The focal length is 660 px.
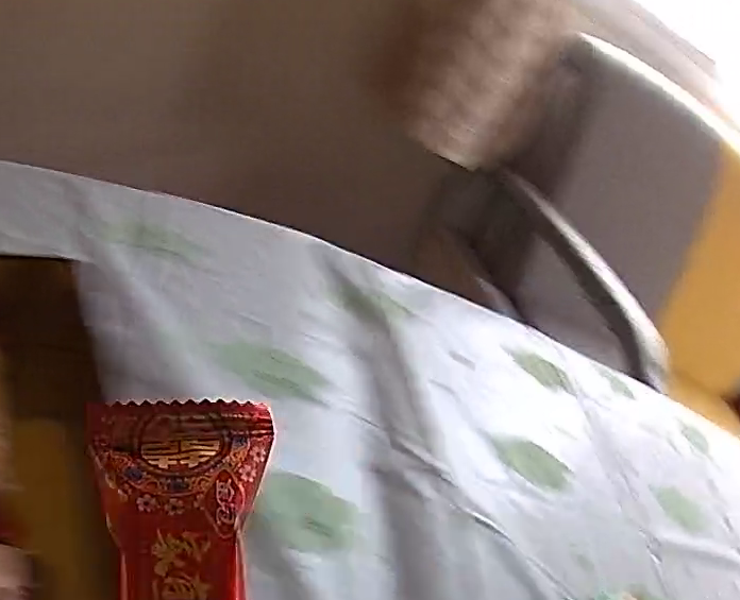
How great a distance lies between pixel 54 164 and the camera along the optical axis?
1.262 meters

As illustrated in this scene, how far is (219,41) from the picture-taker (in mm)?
1210

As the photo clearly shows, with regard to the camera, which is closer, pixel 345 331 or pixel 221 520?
pixel 221 520

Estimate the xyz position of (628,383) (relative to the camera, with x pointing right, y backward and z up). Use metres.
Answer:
(0.262, -0.619, -0.066)

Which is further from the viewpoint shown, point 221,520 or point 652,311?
point 652,311

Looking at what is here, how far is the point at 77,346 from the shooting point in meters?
0.267

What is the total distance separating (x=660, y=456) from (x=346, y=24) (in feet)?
3.321

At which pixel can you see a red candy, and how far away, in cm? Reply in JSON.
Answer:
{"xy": [184, 556], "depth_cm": 10.1}

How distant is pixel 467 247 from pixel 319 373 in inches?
41.24

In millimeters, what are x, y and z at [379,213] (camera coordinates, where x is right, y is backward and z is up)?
(26, -1471, 194)

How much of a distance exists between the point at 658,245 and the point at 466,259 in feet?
1.357

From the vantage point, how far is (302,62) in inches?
49.79

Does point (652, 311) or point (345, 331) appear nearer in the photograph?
point (345, 331)

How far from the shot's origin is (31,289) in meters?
0.267

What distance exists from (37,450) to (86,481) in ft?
0.083

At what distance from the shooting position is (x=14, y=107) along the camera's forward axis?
117.7cm

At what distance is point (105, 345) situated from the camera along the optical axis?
30.5 cm

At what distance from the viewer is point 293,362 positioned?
1.193 ft
